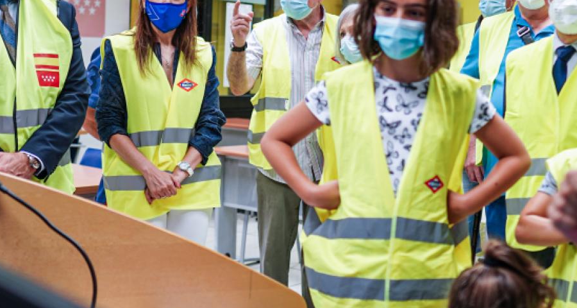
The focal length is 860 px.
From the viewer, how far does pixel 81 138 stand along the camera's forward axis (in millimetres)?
6957

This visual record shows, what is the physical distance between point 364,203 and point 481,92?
396 mm

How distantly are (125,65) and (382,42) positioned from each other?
1353 mm

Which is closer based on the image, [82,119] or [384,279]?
[384,279]

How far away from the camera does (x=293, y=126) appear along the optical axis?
1.94 meters

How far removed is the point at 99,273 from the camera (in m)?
1.63

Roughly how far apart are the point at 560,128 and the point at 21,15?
1538 mm

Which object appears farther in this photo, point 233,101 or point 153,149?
point 233,101

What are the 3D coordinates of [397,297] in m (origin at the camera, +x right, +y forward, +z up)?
(0.22, 1.73, -0.29)

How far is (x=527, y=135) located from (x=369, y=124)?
851mm

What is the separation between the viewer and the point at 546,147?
2.44 metres

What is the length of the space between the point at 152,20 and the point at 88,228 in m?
1.50

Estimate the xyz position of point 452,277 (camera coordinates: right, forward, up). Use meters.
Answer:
(0.34, 1.77, -0.25)

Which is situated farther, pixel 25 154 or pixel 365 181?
pixel 25 154

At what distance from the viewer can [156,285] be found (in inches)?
65.5

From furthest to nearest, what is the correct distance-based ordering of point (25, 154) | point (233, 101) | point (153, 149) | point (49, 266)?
point (233, 101)
point (153, 149)
point (25, 154)
point (49, 266)

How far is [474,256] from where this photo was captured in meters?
3.32

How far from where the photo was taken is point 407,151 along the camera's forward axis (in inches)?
70.8

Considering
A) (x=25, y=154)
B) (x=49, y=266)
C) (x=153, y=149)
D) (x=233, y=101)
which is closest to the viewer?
(x=49, y=266)

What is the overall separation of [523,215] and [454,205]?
1.06ft

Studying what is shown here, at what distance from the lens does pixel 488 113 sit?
1.89 meters

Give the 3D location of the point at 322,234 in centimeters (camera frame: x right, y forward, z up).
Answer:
(7, 183, -17)

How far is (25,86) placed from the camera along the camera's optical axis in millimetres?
2401
